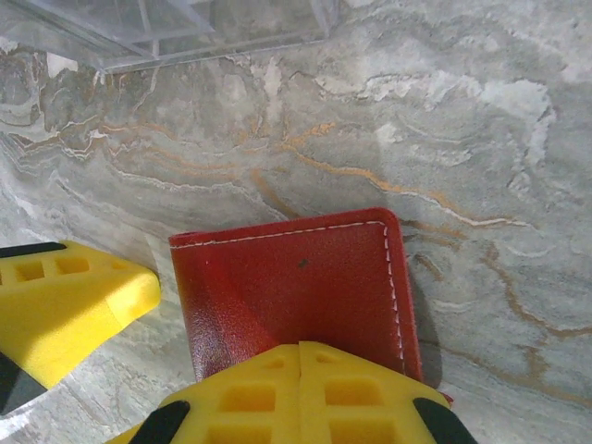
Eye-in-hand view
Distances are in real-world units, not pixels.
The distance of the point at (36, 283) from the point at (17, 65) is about 8.7 centimeters.
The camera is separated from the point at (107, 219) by 13.0 centimeters.
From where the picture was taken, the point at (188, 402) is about 6.3 centimeters away.
